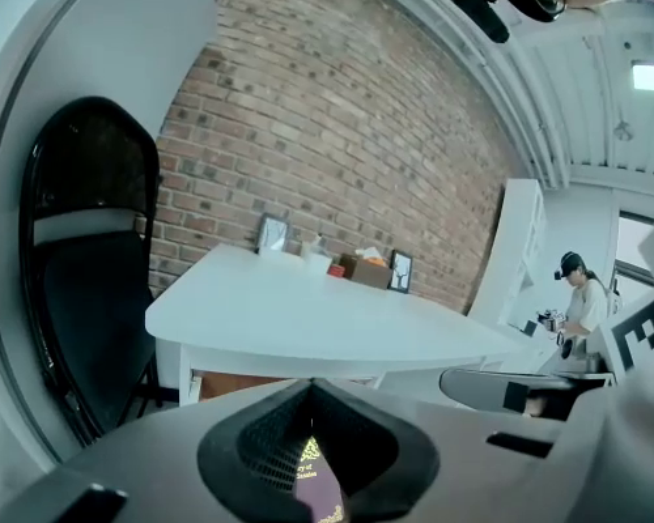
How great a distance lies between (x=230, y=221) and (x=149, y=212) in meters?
0.269

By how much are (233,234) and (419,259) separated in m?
0.957

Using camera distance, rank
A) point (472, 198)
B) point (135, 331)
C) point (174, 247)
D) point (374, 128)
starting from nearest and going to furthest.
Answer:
point (135, 331), point (174, 247), point (374, 128), point (472, 198)

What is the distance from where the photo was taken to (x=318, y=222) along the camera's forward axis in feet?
2.599

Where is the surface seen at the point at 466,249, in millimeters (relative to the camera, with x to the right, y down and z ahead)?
(998, -102, 1280)

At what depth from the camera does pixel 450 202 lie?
43.69 inches

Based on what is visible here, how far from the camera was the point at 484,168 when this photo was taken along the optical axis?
48.18 inches

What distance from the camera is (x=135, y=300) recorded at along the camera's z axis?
397 mm

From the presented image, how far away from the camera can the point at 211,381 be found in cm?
21.2

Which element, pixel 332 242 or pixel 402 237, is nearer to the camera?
pixel 332 242

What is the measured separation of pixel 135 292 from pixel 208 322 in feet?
1.556

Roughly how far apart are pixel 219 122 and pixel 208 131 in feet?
0.161

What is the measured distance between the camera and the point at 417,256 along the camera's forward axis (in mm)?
1072

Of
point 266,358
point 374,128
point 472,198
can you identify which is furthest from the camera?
point 472,198

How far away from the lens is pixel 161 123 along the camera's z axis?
42.3 cm

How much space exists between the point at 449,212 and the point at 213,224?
4.126 ft

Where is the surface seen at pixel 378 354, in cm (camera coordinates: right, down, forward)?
(6.2, 10.9, 21.5)

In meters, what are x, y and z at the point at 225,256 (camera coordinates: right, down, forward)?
(-0.253, -0.014, 0.460)

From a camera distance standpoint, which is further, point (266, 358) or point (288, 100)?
point (288, 100)

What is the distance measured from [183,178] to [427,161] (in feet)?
3.697

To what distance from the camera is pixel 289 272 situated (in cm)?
53.0

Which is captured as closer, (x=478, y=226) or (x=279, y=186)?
(x=279, y=186)

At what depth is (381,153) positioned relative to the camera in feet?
2.774
